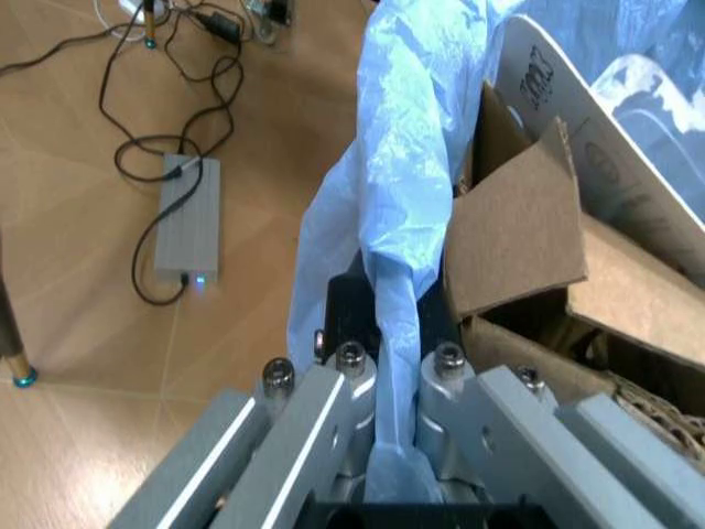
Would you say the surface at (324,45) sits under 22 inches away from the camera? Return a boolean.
false
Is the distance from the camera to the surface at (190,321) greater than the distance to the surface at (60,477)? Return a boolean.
true
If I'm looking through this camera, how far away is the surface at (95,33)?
About 38.8 inches from the camera.
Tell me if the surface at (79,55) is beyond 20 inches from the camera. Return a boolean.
true
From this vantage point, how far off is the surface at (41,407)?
Close to 25.9 inches.
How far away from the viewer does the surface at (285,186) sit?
40.4 inches, roughly.
